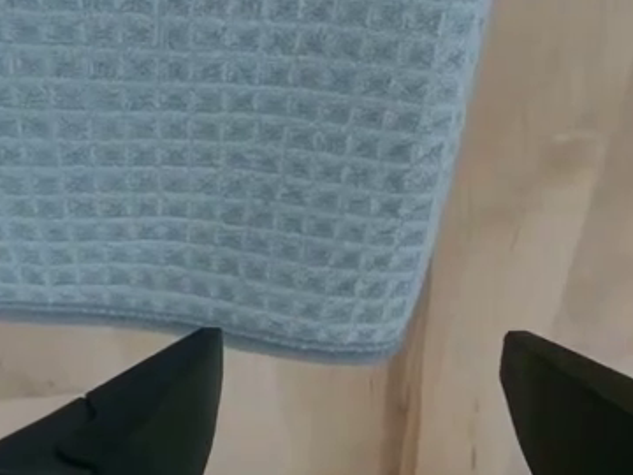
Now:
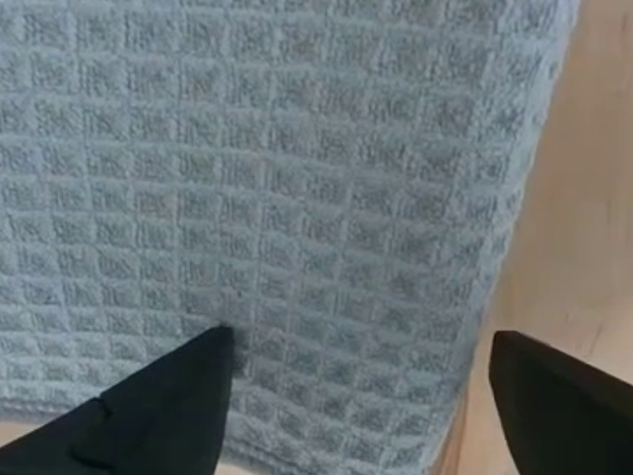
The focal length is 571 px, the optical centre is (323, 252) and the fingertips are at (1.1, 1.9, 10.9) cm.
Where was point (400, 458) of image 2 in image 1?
[375, 313]
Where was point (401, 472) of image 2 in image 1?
[377, 326]
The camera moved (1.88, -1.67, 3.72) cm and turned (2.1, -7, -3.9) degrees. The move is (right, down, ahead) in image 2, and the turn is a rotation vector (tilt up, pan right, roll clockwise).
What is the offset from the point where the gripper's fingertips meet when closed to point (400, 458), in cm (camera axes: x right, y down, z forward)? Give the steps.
Match in image 1: (375, 313)
Lens distortion: small
Without the rotation = (375, 313) rotated by (-2.1, 7, 3.9) degrees = (442, 341)
Shift in y = 341 - 458 = -117 px
Pixels from centre = 341 - 252 = 89 px
Depth = (focal length * move down - pixels from centre * move ahead) / shift = (571 * (-1.67) - 89 * 3.72) / (-117) = (-953.57 - 331.08) / (-117) = -1284.65 / (-117) = 11.0 cm
Right of the camera = (x - centre x) * depth / focal length = (400 - 323) * 11.0 / 571 = 1.5 cm
Down from the camera = (y - centre y) * depth / focal length = (458 - 252) * 11.0 / 571 = 4.0 cm
From the fingertips = (right, down, depth) - fingertips = (1.5, 4.0, 11.0) - (1.1, 1.9, 10.9) = (0.4, 2.1, 0.1) cm
Between the fingers? no
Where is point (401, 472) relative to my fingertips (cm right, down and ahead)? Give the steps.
Match in image 1: (377, 326)
Lens distortion: small
Without the rotation = (377, 326) rotated by (-2.1, 7, 3.9) degrees = (443, 355)
Shift in y = 355 - 472 = -117 px
Pixels from centre = 355 - 252 = 103 px
Depth = (focal length * move down - pixels from centre * move ahead) / shift = (571 * (-1.67) - 103 * 3.72) / (-117) = (-953.57 - 383.16) / (-117) = -1336.73 / (-117) = 11.4 cm
Right of the camera = (x - centre x) * depth / focal length = (401 - 323) * 11.4 / 571 = 1.6 cm
Down from the camera = (y - centre y) * depth / focal length = (472 - 252) * 11.4 / 571 = 4.4 cm
From the fingertips = (right, down, depth) - fingertips = (1.6, 4.4, 11.4) - (1.1, 1.9, 10.9) = (0.5, 2.5, 0.5) cm
Between the fingers? no
